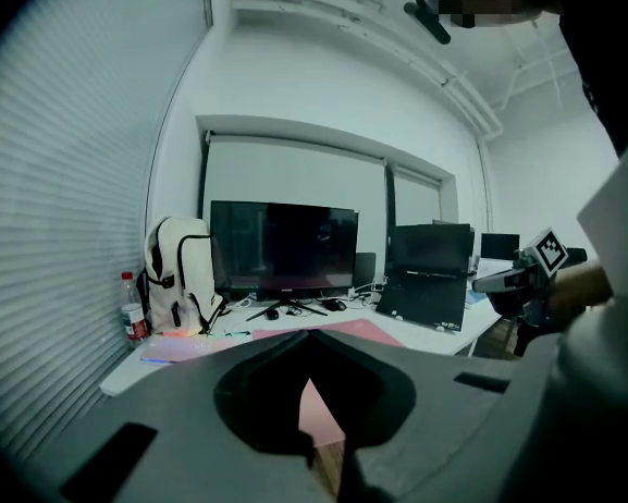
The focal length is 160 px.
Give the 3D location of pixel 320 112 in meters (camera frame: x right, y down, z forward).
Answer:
(0.051, -0.880, 0.857)

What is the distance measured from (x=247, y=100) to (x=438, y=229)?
1213mm

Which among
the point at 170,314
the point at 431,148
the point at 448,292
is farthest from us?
the point at 431,148

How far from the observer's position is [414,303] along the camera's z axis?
0.636m

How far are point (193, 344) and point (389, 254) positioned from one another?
1.324 meters

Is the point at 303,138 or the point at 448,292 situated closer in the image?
the point at 448,292

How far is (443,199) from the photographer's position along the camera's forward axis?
148.2 centimetres

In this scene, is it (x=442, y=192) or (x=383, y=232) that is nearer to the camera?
(x=383, y=232)

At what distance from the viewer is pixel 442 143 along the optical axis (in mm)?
1273

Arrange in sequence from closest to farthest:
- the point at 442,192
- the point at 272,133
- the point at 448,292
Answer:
1. the point at 448,292
2. the point at 272,133
3. the point at 442,192

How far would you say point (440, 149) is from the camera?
4.110 ft

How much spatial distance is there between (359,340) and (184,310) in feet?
1.797

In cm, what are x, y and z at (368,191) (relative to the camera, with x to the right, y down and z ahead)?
(40.8, -45.0, 115.9)

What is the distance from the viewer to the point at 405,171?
131.0 cm

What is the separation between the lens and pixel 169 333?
1.238 feet

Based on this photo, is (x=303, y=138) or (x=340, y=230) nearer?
(x=340, y=230)

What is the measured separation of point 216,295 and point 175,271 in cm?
23.7

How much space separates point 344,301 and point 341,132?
103.4 centimetres

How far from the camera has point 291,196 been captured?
98.5cm

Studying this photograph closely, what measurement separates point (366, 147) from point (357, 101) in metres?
0.361

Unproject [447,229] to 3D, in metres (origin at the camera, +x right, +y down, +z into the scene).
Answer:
(0.560, -0.091, 0.582)

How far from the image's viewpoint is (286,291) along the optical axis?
0.680 metres

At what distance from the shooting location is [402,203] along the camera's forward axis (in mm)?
1334
